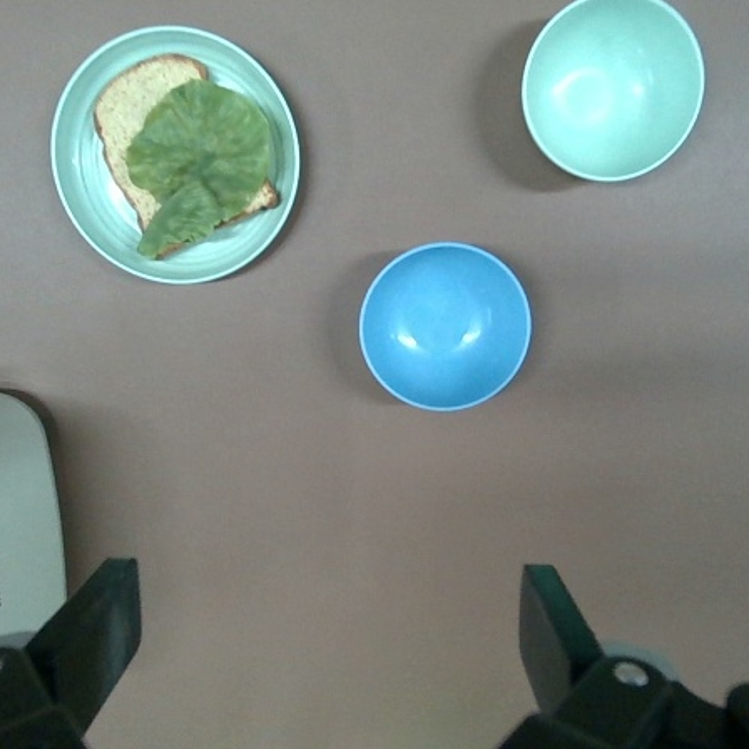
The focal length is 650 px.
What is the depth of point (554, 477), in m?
0.593
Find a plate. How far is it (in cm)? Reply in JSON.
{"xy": [82, 198], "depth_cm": 52.7}
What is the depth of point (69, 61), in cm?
52.4
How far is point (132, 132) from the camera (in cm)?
51.1
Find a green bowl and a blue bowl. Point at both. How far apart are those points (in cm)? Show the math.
Green bowl: at (614, 84), depth ≈ 51.6 cm
Blue bowl: at (445, 326), depth ≈ 55.3 cm
Gap in the image plane ≈ 23.4 cm
Depth gap = 55.3 - 51.6 = 3.7 cm
Distance = √(gap in the image plane² + depth gap²) = √(23.4² + 3.7²) = 23.7 cm
